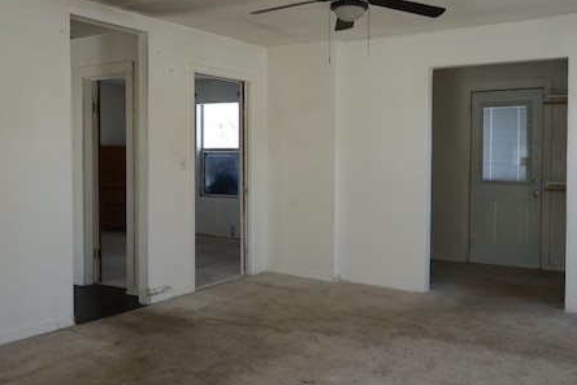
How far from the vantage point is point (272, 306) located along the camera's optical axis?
15.8ft

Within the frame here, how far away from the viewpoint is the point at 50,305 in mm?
4219

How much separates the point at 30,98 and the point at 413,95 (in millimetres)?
3247

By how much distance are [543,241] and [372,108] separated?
2.58 meters

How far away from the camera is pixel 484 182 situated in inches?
255

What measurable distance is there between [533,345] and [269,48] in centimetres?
399

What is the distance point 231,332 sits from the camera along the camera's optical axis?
4152 mm

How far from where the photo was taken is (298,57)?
586 centimetres

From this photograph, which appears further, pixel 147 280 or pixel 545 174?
pixel 545 174

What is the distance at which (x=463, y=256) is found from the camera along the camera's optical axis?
6.64 metres

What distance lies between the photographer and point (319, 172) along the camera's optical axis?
5805 millimetres

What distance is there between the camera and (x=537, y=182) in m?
6.14

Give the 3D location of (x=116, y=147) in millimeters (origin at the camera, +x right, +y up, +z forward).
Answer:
(-2841, 749, 9436)

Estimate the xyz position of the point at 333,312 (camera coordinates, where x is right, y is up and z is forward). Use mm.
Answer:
(376, -993, 4608)

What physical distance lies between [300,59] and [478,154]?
2442 millimetres

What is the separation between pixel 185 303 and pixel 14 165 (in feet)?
5.91

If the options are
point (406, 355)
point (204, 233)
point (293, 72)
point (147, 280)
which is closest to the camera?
point (406, 355)

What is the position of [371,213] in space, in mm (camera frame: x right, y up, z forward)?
(836, -216, 5563)

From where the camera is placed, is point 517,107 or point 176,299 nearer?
point 176,299

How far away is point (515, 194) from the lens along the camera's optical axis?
6.29 meters

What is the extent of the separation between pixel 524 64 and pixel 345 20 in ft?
11.5

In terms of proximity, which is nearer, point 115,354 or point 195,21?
point 115,354

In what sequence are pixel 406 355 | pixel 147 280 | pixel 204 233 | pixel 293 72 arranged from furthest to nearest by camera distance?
1. pixel 204 233
2. pixel 293 72
3. pixel 147 280
4. pixel 406 355
